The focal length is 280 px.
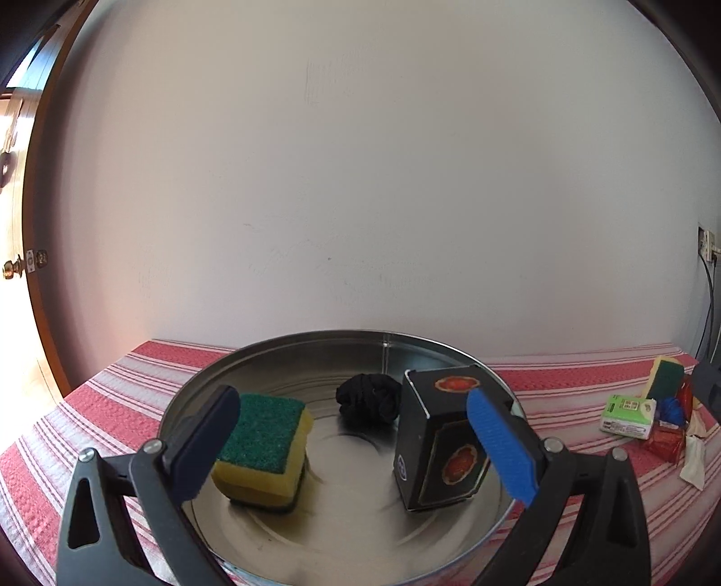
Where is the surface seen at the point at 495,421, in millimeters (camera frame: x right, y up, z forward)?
(50, -40, 82)

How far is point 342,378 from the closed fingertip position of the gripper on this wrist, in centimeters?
17.5

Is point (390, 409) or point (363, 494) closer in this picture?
point (363, 494)

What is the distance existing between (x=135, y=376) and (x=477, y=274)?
0.49 metres

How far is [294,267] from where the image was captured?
0.36m

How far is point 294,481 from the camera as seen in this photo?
0.14m

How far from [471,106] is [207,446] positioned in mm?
410

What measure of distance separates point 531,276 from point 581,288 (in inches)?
4.15

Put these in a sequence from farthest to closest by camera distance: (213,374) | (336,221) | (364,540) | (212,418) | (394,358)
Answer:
(336,221), (394,358), (213,374), (364,540), (212,418)

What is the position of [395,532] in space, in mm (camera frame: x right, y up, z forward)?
(27, -145, 132)

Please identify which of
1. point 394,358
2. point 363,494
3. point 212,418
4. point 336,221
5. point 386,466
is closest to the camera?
point 212,418

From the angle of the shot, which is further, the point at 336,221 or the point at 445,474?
the point at 336,221

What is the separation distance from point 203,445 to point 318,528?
0.402 ft

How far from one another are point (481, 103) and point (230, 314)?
0.47 meters

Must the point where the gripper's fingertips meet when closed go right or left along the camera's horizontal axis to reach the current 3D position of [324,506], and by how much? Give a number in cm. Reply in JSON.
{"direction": "left", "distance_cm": 2.0}

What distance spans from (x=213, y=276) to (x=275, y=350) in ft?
0.59

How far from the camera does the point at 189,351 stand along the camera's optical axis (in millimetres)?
384

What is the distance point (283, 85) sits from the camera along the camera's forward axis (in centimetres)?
27.7

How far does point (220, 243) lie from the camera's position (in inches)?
14.01

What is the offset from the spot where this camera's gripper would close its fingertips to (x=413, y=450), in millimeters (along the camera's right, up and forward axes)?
(34, -46, 8)

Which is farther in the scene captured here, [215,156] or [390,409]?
[215,156]

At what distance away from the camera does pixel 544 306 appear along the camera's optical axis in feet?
1.10

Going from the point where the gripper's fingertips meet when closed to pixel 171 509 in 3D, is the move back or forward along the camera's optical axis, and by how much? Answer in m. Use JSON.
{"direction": "back", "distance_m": 0.092}

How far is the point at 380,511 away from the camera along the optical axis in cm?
15.1

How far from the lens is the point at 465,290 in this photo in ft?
1.12

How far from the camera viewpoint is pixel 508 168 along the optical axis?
0.28 meters

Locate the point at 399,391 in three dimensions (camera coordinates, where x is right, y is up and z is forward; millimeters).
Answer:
(41, -75, 237)
